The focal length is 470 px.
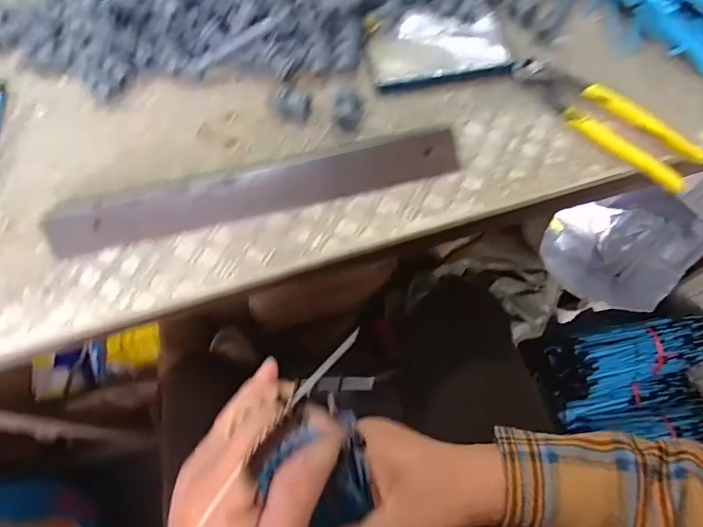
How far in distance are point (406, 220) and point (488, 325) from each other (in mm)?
226

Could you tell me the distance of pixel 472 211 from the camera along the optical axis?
361 mm

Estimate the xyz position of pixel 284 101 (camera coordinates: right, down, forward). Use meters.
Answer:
(-0.056, -0.136, 0.392)

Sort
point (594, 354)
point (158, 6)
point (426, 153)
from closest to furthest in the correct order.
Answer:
1. point (426, 153)
2. point (158, 6)
3. point (594, 354)

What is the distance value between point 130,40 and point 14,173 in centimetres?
15.2

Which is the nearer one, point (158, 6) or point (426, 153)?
point (426, 153)

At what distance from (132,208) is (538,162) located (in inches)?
12.73

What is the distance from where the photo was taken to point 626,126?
376mm

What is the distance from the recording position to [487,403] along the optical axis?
516 mm

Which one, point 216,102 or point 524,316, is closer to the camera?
point 216,102

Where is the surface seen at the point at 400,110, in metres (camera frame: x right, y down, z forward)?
(0.043, -0.134, 0.404)

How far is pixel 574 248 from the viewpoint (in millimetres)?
1043

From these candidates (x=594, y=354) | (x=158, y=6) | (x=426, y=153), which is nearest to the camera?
(x=426, y=153)

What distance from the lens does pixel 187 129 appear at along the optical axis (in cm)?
40.7

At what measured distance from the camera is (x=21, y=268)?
0.358m

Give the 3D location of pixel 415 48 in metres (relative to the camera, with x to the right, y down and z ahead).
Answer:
(0.059, -0.198, 0.425)

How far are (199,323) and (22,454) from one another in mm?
462

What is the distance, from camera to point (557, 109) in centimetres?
39.6

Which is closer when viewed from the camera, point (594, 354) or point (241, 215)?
point (241, 215)

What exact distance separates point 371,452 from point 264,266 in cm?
15.5

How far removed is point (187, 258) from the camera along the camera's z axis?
35.9cm

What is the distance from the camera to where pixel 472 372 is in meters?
0.526

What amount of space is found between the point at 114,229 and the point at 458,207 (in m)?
0.264
